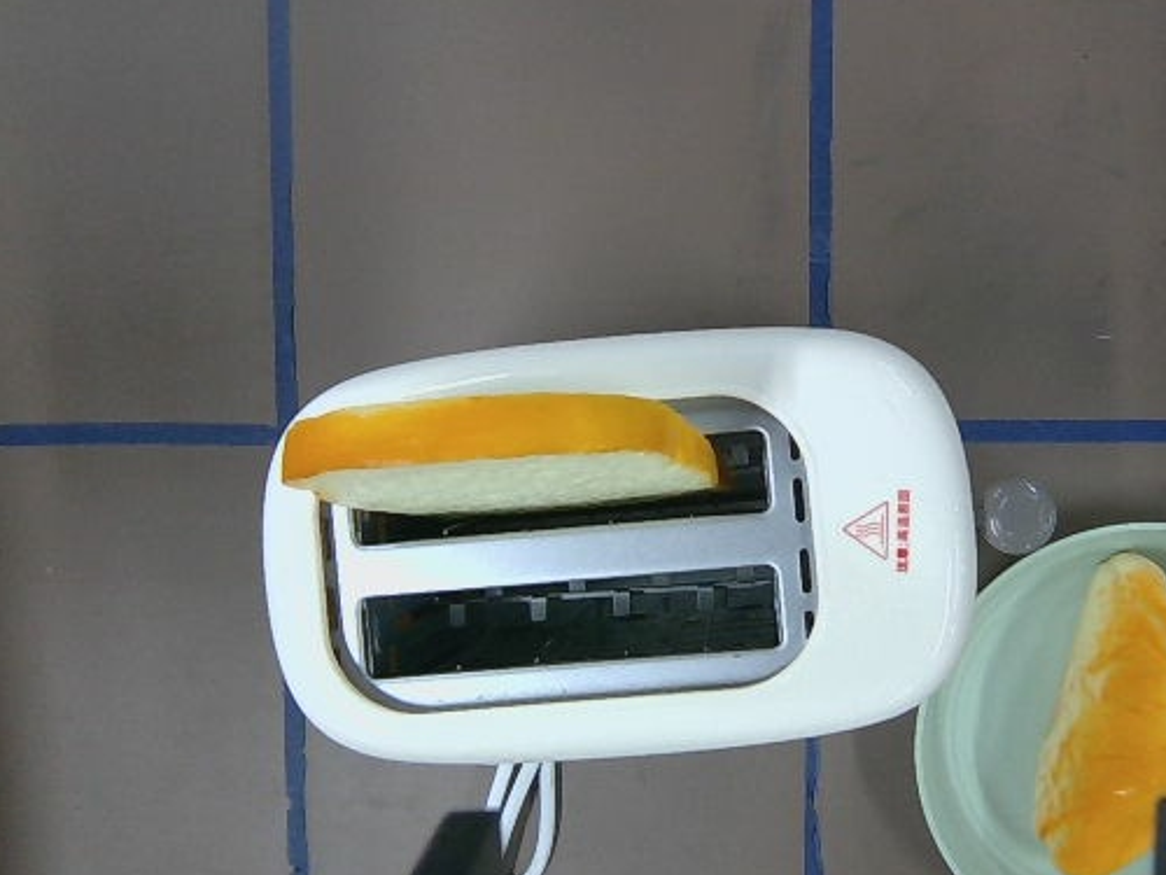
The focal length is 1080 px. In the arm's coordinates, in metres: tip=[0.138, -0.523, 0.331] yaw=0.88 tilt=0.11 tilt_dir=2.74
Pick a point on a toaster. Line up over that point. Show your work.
Toaster: at (787, 600)
Going straight down, the gripper lands at: (800, 617)
Error right in the picture ≈ -0.004 m
Error up in the picture ≈ 0.005 m
Picture right, in the arm's axes = (cos(yaw), sin(yaw)) = (cos(0.88), sin(0.88)) = (0.637, 0.771)
Picture up, in the arm's axes = (-sin(yaw), cos(yaw)) = (-0.771, 0.637)
Move = error right × picture right + error up × picture up = -0.004 × (0.637, 0.771) + 0.005 × (-0.771, 0.637) = (-0.006, 0.000) m
New position = tip + move = (0.138, -0.523) + (-0.006, 0.000) = (0.132, -0.523) m
Distance to move = √((-0.006)² + 0.000²) = 0.006 m
Lined up before moving (within 0.02 m)? 0.006 < 0.02, so yes
